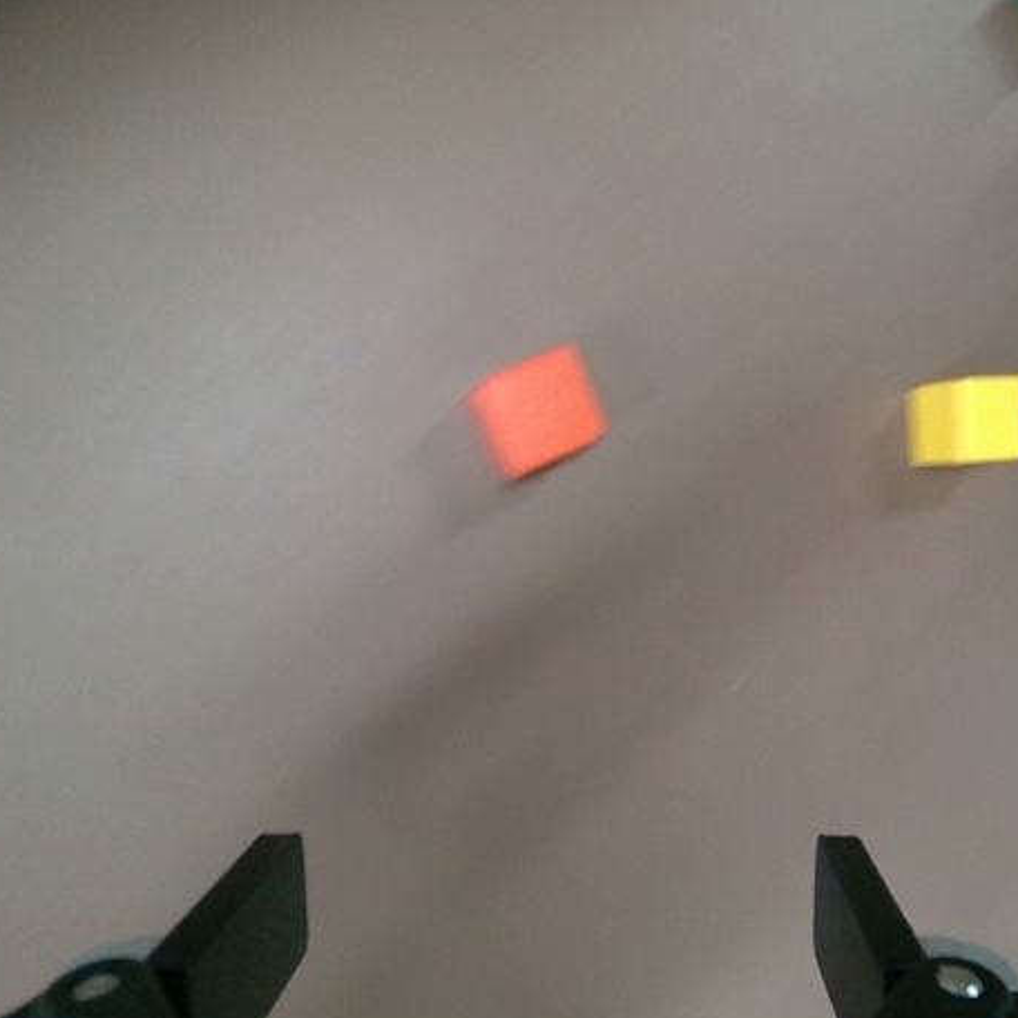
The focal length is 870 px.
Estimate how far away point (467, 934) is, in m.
0.483
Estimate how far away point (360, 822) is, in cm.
46.3
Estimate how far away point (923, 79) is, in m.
0.544
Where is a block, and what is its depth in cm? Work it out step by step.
Location: (539, 414)
Edge pixels: (485, 436), (591, 388)
Size in the image = √((591 − 485)² + (436 − 388)²) = 116 px
Real size ≈ 6.0 cm
Distance from the camera = focal length × real size ÷ size in the image = 870 × 6.0 ÷ 116 = 45.0 cm
